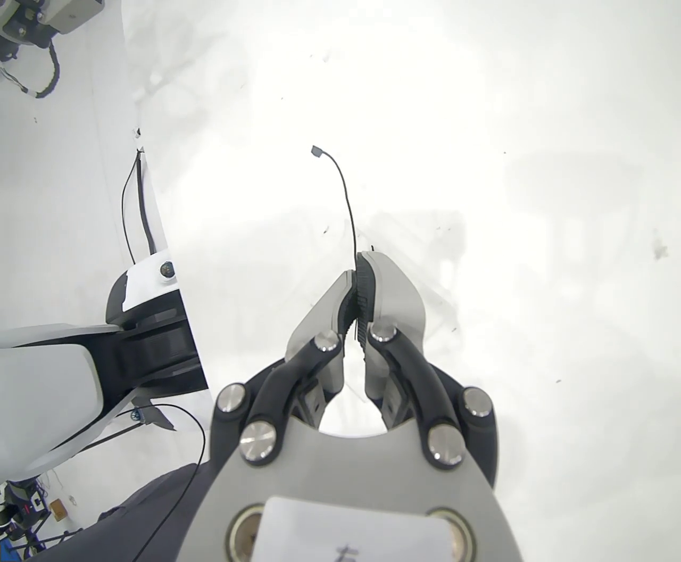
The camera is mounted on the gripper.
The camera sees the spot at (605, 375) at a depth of 149 millimetres.
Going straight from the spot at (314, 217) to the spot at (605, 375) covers 231 millimetres.
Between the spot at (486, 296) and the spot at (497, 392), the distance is 70 millimetres.
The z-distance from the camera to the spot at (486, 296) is 172 millimetres.
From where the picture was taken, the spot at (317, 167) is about 210 millimetres away.
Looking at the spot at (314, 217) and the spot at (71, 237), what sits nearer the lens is the spot at (314, 217).
